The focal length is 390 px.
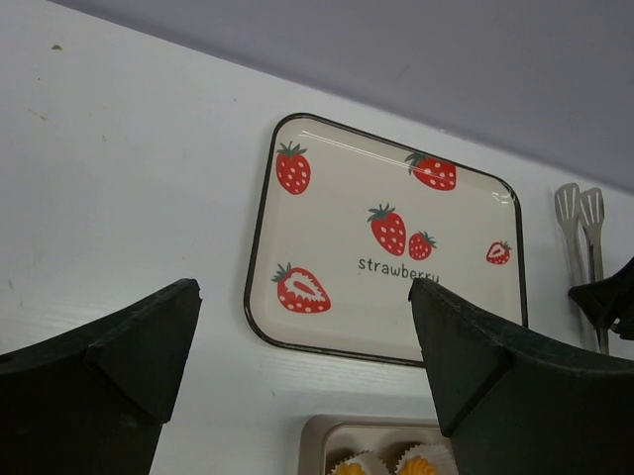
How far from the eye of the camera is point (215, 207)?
15.59 inches

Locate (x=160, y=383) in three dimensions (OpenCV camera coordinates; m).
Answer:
(-0.047, 0.042, 0.114)

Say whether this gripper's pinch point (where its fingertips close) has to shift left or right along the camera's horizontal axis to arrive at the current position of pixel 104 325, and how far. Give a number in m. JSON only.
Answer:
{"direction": "left", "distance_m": 0.048}

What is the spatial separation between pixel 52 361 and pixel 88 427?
18 mm

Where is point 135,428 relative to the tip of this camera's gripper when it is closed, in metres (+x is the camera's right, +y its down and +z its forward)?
(-0.042, 0.032, -0.051)

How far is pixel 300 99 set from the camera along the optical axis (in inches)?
18.47

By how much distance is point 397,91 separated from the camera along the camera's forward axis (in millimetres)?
485

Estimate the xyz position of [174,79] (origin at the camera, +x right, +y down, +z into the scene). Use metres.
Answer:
(-0.158, -0.178, 0.419)

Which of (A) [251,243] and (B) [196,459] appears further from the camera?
(A) [251,243]

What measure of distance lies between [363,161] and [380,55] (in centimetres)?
12.0

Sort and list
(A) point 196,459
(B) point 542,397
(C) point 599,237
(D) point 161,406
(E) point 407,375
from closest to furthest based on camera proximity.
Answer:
(B) point 542,397
(D) point 161,406
(A) point 196,459
(E) point 407,375
(C) point 599,237

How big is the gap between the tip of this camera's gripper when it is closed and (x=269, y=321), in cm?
24.4

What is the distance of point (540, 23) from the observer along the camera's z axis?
37.8 cm

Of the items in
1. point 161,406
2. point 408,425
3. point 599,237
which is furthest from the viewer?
point 599,237

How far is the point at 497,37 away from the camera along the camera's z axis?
0.397 meters

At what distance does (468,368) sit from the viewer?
0.096m

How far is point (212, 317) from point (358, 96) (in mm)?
325

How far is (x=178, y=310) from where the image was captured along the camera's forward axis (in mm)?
129

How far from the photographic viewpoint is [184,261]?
1.217 ft

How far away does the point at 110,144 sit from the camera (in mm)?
376

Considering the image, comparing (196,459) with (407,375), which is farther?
(407,375)

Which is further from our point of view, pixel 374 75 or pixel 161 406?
pixel 374 75

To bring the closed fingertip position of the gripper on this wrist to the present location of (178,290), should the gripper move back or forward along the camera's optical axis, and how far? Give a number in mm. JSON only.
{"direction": "back", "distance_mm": 20}

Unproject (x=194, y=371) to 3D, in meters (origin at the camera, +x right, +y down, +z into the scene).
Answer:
(-0.113, 0.116, 0.348)

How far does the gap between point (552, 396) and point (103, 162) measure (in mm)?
407

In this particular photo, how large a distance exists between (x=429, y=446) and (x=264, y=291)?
0.228 m

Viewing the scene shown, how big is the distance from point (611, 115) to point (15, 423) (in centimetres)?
63.1
